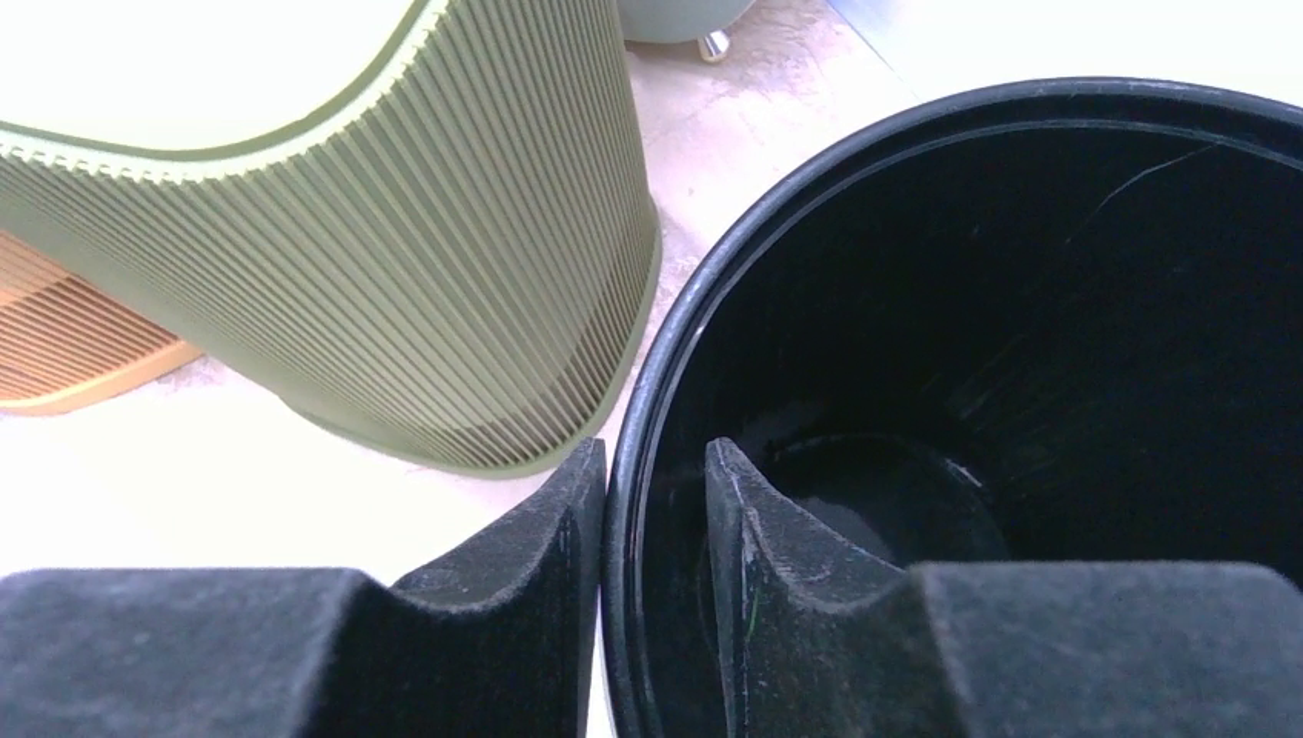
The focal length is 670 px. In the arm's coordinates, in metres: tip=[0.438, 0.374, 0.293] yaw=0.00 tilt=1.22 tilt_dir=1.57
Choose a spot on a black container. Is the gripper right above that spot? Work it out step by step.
Black container: pixel (979, 337)
Going straight down, the gripper lands at: (657, 448)
Error right in the image ≈ 0.103 m
Error up in the image ≈ 0.047 m
Image right, in the arm's axes = (cos(yaw), sin(yaw)) = (cos(0.00), sin(0.00)) = (1.000, 0.000)
Image up, in the arm's axes = (-sin(yaw), cos(yaw)) = (0.000, 1.000)
Move = error right × image right + error up × image up = 0.103 × (1.000, 0.000) + 0.047 × (0.000, 1.000) = (0.103, 0.047) m
New position = tip + move = (0.438, 0.374) + (0.103, 0.047) = (0.541, 0.421) m
Length of the move = √(0.103² + 0.047²) = 0.113 m
Lined up (within 0.02 m)? 0.113 ≥ 0.02, so no
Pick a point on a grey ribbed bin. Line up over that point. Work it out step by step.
Grey ribbed bin: pixel (400, 252)
Going straight down, the gripper lands at: (657, 448)
Error right in the image ≈ -0.074 m
Error up in the image ≈ 0.062 m
Image right, in the arm's axes = (cos(yaw), sin(yaw)) = (cos(0.00), sin(0.00)) = (1.000, 0.000)
Image up, in the arm's axes = (-sin(yaw), cos(yaw)) = (0.000, 1.000)
Move = error right × image right + error up × image up = -0.074 × (1.000, 0.000) + 0.062 × (0.000, 1.000) = (-0.074, 0.062) m
New position = tip + move = (0.438, 0.374) + (-0.074, 0.062) = (0.364, 0.436) m
Length of the move = √((-0.074)² + 0.062²) = 0.097 m
Lined up before moving (within 0.02 m)? 0.097 ≥ 0.02, so no
